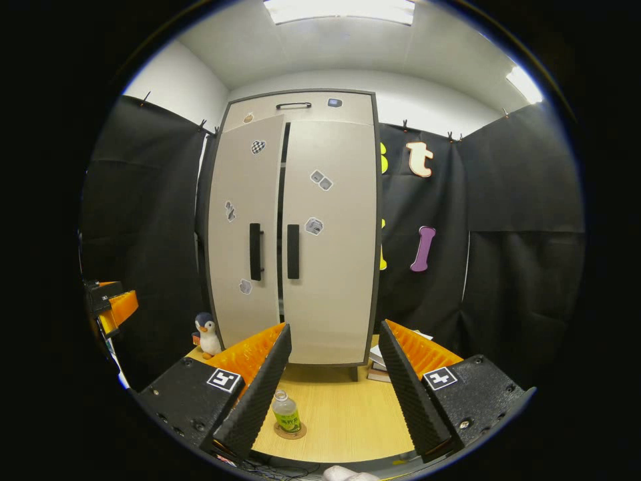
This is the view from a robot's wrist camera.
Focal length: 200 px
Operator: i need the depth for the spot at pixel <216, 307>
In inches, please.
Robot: Estimated at 20.9 inches.
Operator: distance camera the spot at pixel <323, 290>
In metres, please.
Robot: It's about 0.508 metres away.
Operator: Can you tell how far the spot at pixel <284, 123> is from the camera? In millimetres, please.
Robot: Depth: 496 millimetres.
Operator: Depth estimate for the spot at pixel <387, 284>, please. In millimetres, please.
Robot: 1043 millimetres or so.
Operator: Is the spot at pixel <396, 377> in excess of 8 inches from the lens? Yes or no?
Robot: no
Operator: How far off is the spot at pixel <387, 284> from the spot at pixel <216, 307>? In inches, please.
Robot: 34.1 inches
